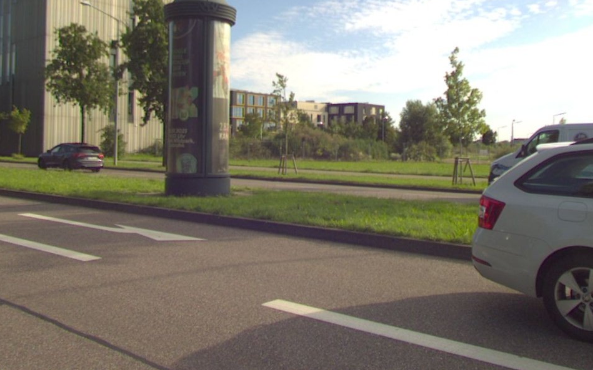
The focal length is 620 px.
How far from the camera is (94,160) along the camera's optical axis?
3019 centimetres

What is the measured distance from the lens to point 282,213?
10610mm

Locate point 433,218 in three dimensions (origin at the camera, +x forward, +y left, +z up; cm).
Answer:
(999, -217, -50)

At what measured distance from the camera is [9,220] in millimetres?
11494

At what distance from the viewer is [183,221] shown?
36.5 ft

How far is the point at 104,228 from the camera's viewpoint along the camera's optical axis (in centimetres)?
1029

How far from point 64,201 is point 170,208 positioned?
3649mm

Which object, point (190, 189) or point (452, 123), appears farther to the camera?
point (452, 123)

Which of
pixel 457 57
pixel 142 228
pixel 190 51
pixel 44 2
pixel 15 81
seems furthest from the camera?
pixel 15 81

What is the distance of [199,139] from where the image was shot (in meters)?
13.9

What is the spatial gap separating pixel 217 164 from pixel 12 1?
205 feet

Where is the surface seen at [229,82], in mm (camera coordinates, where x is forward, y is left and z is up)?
(14341, 1562, 2328)

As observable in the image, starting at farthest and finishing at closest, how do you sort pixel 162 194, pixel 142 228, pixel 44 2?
pixel 44 2
pixel 162 194
pixel 142 228

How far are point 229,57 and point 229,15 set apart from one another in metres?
1.00

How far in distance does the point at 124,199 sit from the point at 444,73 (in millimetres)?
15017

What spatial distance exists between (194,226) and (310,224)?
2258 mm

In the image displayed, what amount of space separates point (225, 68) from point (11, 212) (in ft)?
17.8

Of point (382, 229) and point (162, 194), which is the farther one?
point (162, 194)

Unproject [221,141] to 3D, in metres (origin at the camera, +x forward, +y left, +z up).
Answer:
(14.30, 1.73, 0.99)

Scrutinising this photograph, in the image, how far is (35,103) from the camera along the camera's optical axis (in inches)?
2472

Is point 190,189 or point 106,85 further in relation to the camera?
point 106,85

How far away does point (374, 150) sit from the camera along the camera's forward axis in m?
69.4

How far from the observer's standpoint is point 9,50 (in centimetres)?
6671
